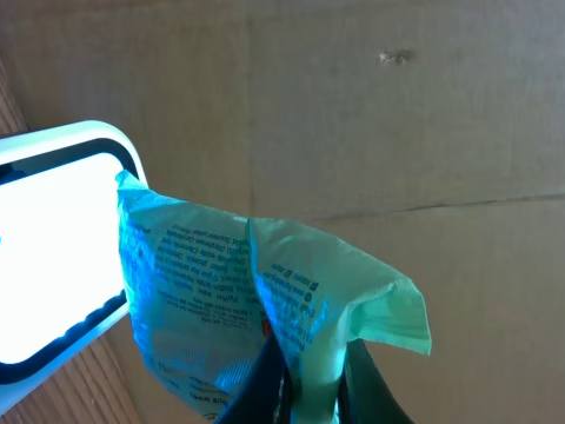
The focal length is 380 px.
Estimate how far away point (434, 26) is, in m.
0.22
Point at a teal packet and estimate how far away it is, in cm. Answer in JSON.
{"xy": [236, 277], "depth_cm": 9.7}
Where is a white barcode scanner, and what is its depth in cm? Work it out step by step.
Location: (33, 283)
Endpoints: (42, 131), (42, 381)
Size in pixels = 381 - 131 = 250 px
True size ≈ 9.1 cm
Distance = focal length × true size / size in pixels = 380 × 9.1 / 250 = 13.8 cm
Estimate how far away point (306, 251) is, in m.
0.09
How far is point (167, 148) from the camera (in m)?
0.25
